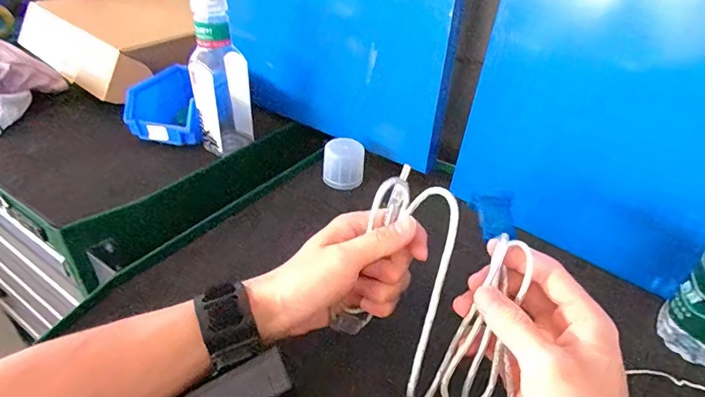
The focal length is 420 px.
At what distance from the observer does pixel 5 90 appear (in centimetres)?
60.6

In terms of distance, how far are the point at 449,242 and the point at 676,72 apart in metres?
0.391

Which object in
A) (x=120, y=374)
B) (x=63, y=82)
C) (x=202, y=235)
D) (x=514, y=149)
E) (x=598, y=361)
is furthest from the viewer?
(x=63, y=82)

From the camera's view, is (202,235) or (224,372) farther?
(202,235)

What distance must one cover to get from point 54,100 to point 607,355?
80.1 centimetres

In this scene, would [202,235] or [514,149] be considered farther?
[514,149]

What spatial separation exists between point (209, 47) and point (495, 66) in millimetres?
337

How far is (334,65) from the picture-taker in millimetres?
580

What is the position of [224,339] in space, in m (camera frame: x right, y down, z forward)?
(-0.087, 0.096, 0.288)

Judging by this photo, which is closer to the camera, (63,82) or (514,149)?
(514,149)

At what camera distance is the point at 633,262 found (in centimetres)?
45.0

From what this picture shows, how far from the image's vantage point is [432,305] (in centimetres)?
28.0

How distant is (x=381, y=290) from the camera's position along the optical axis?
1.045ft

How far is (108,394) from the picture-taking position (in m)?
0.262

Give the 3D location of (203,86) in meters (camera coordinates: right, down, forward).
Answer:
(-0.188, -0.142, 0.535)

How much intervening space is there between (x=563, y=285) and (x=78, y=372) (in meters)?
0.307

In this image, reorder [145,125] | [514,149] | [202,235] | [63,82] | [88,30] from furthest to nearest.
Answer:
1. [88,30]
2. [63,82]
3. [145,125]
4. [514,149]
5. [202,235]

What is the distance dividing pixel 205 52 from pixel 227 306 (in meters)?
0.350

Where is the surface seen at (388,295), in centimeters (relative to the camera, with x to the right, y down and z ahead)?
(2.7, 7.3, 32.0)

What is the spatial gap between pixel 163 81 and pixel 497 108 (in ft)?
1.539

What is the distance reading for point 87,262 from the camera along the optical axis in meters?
0.465

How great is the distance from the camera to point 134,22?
1.016 metres

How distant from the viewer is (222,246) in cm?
46.0
